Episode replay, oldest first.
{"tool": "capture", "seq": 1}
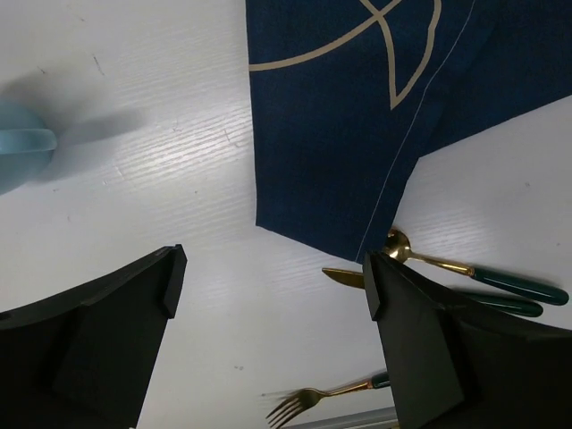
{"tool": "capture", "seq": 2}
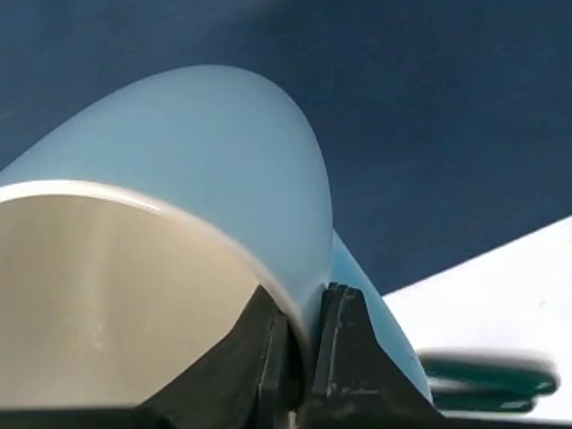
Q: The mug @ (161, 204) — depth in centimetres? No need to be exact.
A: The mug @ (161, 204) sits about 12cm away.
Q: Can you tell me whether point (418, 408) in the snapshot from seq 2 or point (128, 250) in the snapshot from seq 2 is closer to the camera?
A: Point (418, 408) in the snapshot from seq 2 is closer.
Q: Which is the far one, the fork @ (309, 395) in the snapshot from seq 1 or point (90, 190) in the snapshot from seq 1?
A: That would be the fork @ (309, 395) in the snapshot from seq 1.
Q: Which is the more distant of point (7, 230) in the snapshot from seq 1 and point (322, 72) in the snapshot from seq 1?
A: That would be point (7, 230) in the snapshot from seq 1.
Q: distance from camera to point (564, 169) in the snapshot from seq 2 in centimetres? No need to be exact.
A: Around 33cm.
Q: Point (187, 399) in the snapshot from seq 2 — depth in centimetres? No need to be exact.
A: It's roughly 8cm from the lens.
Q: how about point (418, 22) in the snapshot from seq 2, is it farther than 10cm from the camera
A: Yes.
